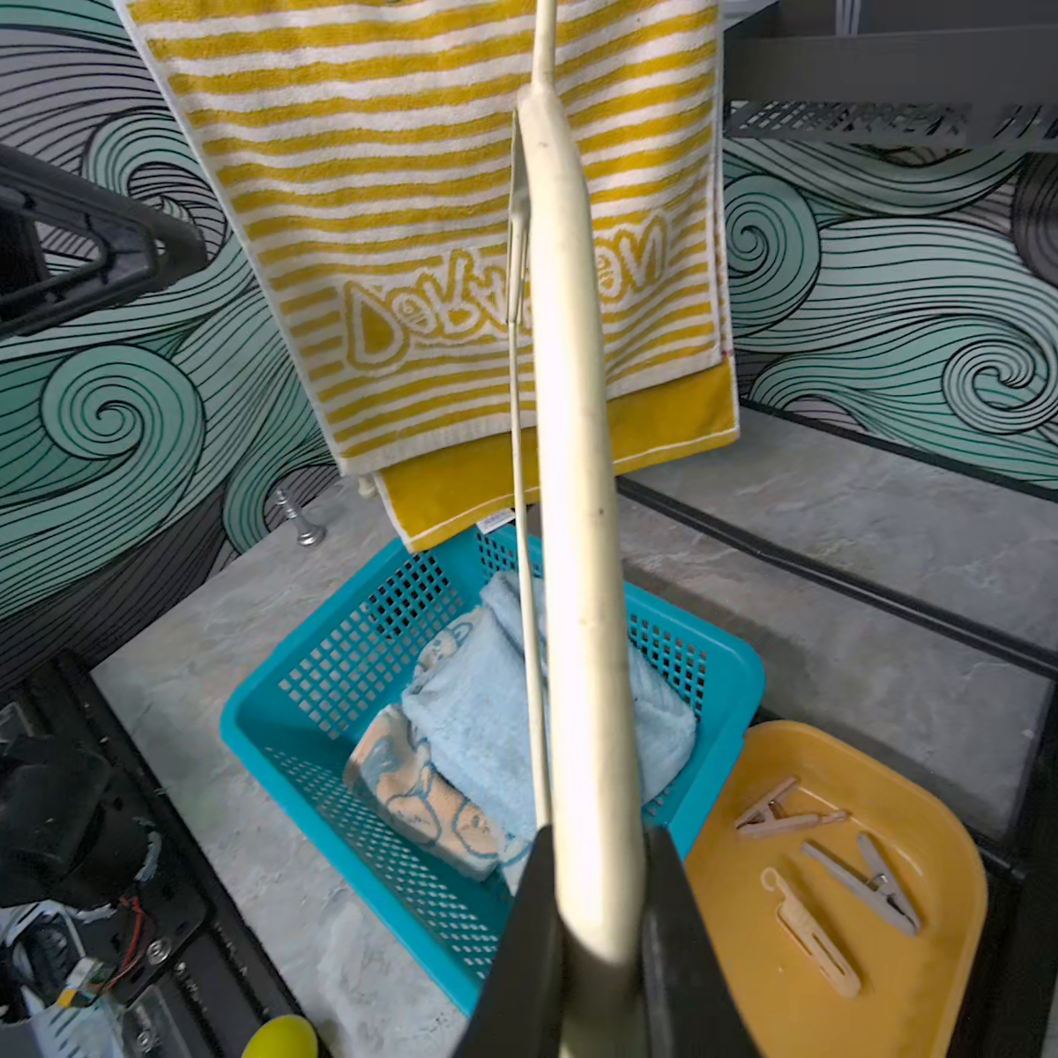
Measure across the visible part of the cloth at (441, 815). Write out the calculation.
True span: about 15.4 cm
Edge pixels: (362, 734), (493, 869)
Apparent span = sqrt((493 - 362)^2 + (869 - 734)^2) = 188 px
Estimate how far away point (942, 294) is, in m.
0.59
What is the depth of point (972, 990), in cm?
34.5
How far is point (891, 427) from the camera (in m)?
0.70
